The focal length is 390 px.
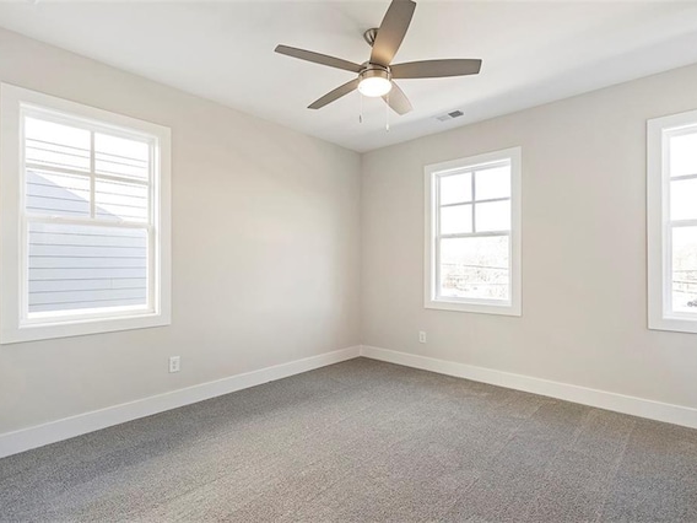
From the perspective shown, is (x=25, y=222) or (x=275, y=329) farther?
(x=275, y=329)

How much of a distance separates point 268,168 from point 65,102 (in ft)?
6.06

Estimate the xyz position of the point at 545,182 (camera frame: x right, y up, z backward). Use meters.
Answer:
(1.90, 0.76, -3.81)

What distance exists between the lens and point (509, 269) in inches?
160

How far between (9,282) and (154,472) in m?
1.57

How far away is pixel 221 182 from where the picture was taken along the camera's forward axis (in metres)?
3.76

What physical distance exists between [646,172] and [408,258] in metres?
2.45

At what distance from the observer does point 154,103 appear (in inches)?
129

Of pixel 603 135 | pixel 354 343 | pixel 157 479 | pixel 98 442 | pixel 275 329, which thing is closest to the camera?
pixel 157 479

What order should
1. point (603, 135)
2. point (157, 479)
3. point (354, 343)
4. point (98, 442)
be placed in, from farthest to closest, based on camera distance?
1. point (354, 343)
2. point (603, 135)
3. point (98, 442)
4. point (157, 479)

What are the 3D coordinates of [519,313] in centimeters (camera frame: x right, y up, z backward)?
(171, -52, -396)

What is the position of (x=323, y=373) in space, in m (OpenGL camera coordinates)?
(-0.29, -1.28, -4.47)

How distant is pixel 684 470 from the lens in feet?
8.00

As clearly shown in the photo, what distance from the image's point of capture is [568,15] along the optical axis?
2.46 meters

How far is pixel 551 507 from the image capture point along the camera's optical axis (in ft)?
6.75

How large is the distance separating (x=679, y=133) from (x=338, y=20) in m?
2.86

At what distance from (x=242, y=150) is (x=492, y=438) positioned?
3.39 metres

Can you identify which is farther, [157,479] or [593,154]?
[593,154]

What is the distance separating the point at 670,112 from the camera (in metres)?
3.17

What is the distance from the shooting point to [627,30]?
2626 mm

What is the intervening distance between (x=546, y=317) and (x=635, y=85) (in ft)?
6.97

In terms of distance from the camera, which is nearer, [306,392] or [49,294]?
[49,294]

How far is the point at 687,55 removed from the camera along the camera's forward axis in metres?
2.96
